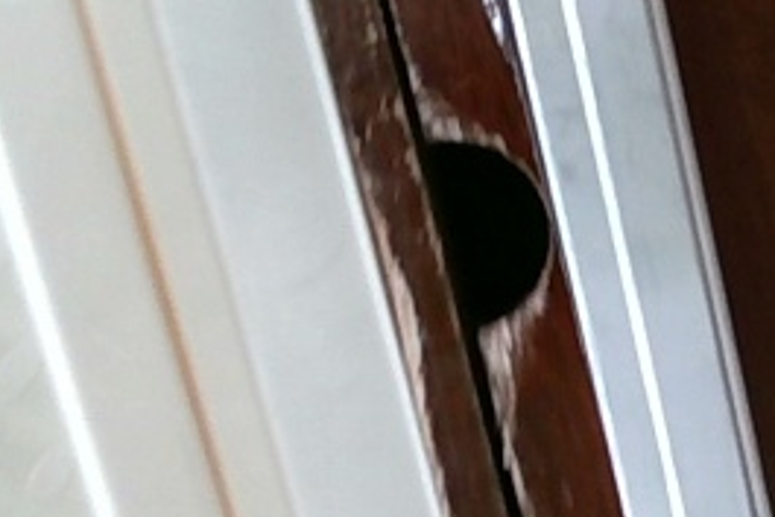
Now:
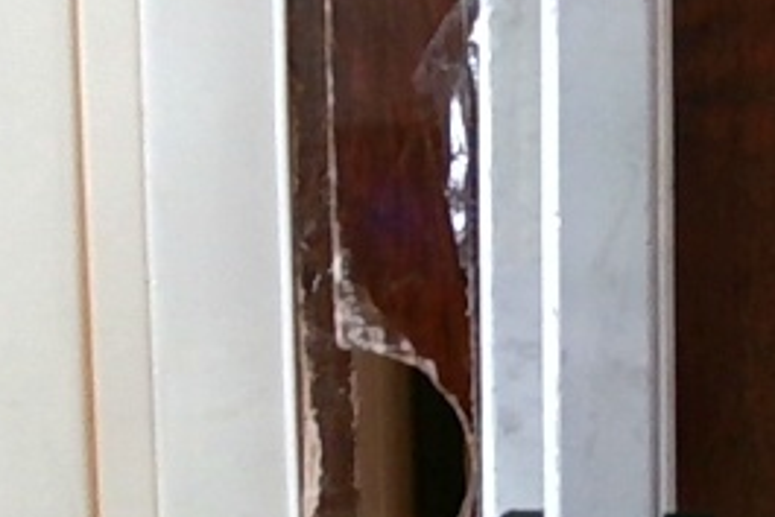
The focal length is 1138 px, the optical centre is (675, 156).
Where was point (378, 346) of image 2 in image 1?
[456, 134]
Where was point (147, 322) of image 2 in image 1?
[202, 205]
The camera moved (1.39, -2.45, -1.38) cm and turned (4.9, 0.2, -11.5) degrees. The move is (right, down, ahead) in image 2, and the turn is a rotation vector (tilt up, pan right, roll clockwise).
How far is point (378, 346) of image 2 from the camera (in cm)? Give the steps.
Match in image 1: (456, 134)
Lens distortion: small
Corrected for the turn = (456, 134) rotated by (-4.9, -0.2, 11.5) degrees = (451, 187)
Disparity in y = 187 - 346 = -159 px
Pixels from centre = 187 - 156 = 31 px
Depth = (focal length * move down - pixels from centre * move ahead) / disparity = (1138 * (-2.45) - 31 * (-1.38)) / (-159) = (-2788.1 - (-42.78)) / (-159) = -2745.32 / (-159) = 17.3 cm
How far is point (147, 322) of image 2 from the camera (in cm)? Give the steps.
Match in image 1: (202, 205)
Lens distortion: small
Corrected for the turn = (202, 205) rotated by (-4.9, -0.2, 11.5) degrees = (186, 206)
Disparity in y = 206 - 322 = -116 px
Pixels from centre = 206 - 156 = 50 px
Depth = (focal length * move down - pixels from centre * move ahead) / disparity = (1138 * (-2.45) - 50 * (-1.38)) / (-116) = (-2788.1 - (-69)) / (-116) = -2719.1 / (-116) = 23.4 cm
